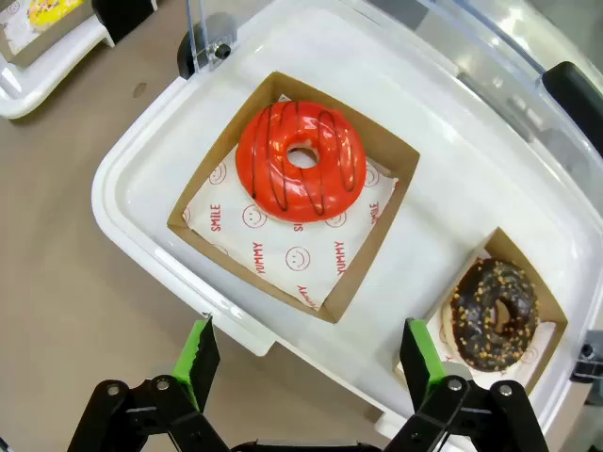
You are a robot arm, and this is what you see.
> the depth at the spot at (x=346, y=115)?
~24.2 cm
> the depth at the spot at (x=168, y=387)?
~8.9 cm
> the depth at the spot at (x=456, y=395)?
~8.6 cm
> the depth at the spot at (x=224, y=174)?
~24.5 cm
> the depth at the spot at (x=361, y=288)?
~25.1 cm
> the depth at the spot at (x=182, y=121)?
~24.2 cm
